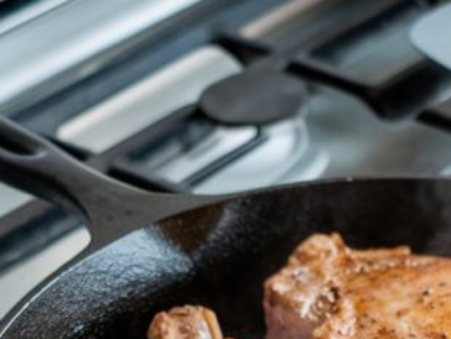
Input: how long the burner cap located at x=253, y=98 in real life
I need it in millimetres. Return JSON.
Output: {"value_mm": 48}
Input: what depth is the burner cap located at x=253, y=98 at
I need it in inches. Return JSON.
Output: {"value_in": 50.3}
